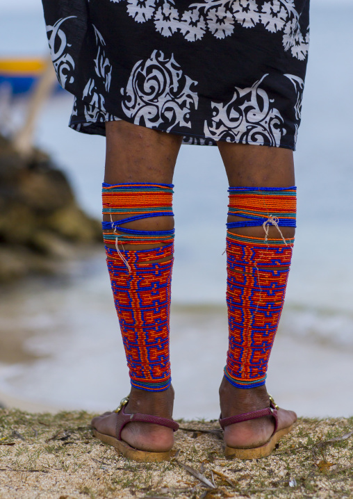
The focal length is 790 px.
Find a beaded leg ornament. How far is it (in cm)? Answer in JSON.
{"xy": [141, 279], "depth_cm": 103.4}
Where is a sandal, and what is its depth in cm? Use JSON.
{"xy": [126, 445], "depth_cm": 108.3}
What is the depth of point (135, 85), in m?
0.994
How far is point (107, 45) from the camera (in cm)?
101.2
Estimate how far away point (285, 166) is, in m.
1.039
